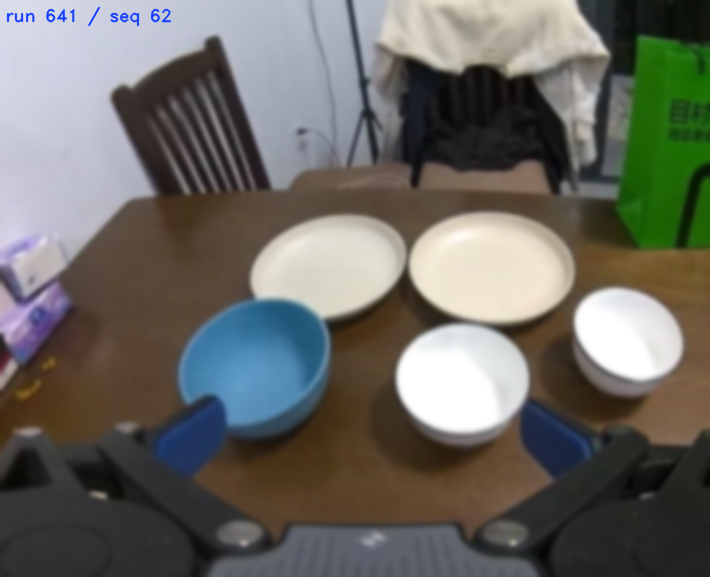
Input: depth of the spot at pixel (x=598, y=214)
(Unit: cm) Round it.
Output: 60 cm
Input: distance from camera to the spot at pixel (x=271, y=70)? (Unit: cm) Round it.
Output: 144 cm
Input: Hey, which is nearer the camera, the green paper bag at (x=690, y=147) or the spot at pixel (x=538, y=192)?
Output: The green paper bag at (x=690, y=147)
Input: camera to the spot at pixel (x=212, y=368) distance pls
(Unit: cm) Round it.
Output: 45 cm
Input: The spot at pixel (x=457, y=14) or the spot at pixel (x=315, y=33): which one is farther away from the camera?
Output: The spot at pixel (x=315, y=33)
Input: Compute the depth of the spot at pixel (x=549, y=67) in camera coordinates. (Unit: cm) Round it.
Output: 108 cm
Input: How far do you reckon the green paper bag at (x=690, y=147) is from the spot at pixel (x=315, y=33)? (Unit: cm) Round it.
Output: 171 cm
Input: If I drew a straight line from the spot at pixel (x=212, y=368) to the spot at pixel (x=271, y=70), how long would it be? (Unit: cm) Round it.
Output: 131 cm
